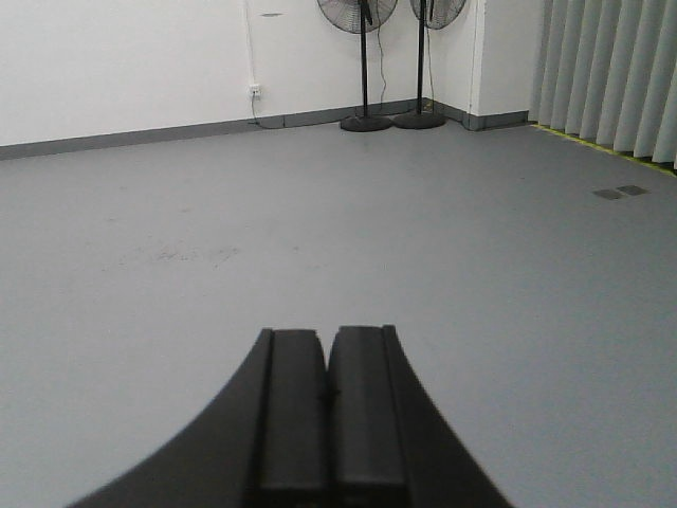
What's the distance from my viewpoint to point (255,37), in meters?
3.689 m.
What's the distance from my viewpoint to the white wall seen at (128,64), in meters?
3.578 m.
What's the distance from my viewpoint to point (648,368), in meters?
1.429 m.
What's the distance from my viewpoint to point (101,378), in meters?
1.488 m.
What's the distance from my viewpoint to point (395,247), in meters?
2.130 m.
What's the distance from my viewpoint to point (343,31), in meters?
3.794 m.
